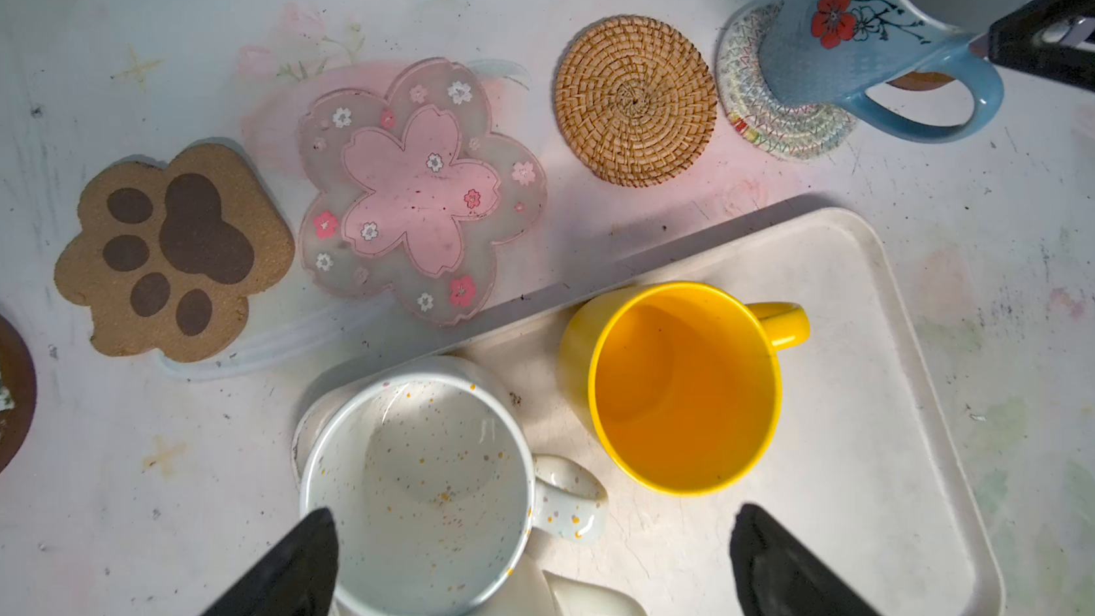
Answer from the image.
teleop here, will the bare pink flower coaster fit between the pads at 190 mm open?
yes
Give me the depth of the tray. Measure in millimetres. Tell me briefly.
The camera is separated from the tray by 280 mm.
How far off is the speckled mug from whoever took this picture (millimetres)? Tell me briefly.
The camera depth at the speckled mug is 253 mm.
